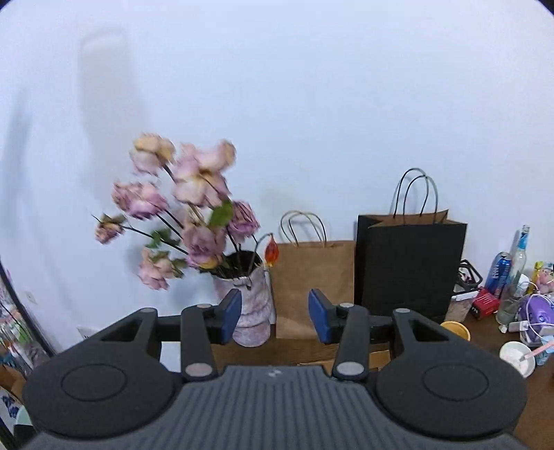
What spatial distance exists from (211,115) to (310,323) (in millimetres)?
565

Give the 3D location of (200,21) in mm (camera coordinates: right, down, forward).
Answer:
(-173, -480, 425)

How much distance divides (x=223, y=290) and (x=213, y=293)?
181 millimetres

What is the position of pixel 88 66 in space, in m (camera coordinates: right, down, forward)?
(-0.524, -0.462, 0.463)

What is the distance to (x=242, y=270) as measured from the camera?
57.5 centimetres

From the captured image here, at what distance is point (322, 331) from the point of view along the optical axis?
0.106m

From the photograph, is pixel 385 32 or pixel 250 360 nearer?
pixel 385 32

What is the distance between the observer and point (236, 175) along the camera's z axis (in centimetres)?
57.9

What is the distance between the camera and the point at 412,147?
0.515m

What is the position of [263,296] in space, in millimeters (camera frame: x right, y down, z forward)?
(-31, 155, 602)

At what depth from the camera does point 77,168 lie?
594 millimetres

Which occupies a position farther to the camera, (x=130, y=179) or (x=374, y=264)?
(x=130, y=179)

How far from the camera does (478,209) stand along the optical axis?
55.6 centimetres

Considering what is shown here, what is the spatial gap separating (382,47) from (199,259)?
1.900 ft

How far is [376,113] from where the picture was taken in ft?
1.617

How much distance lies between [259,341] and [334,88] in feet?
2.129

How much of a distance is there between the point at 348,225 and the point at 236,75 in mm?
435

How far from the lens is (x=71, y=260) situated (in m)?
0.746

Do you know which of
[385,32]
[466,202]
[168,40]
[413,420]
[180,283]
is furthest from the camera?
[180,283]

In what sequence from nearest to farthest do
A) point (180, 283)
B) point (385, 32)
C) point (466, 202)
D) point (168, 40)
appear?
1. point (385, 32)
2. point (168, 40)
3. point (466, 202)
4. point (180, 283)

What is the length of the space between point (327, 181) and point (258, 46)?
1.126ft

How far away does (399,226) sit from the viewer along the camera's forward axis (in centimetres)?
49.6
